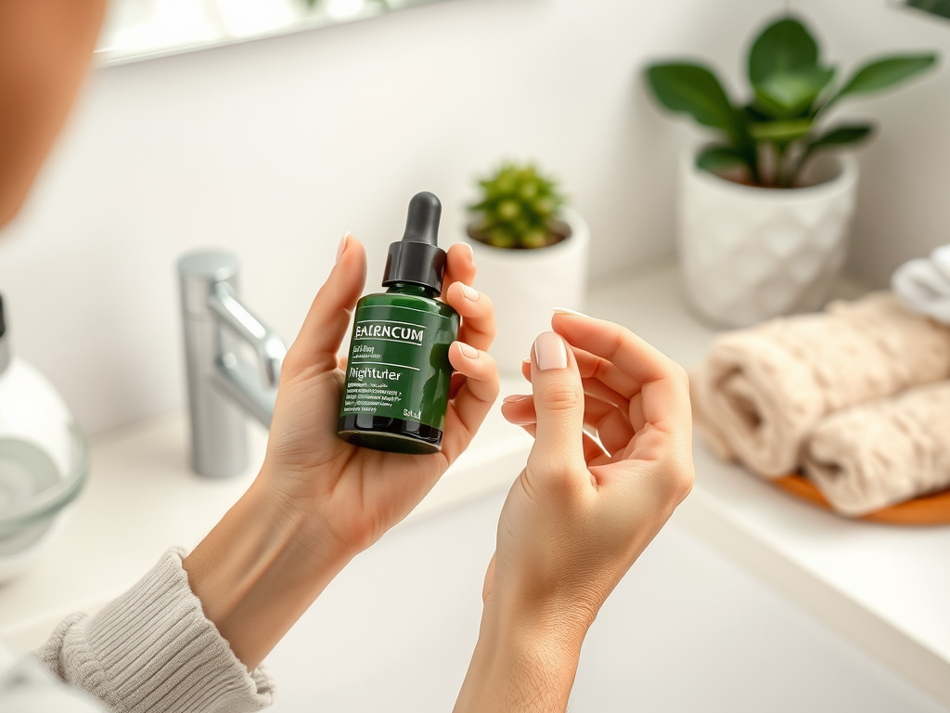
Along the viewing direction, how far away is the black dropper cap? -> 60.4 cm
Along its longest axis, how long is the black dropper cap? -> 3.4 cm
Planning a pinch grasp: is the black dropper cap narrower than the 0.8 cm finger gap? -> no
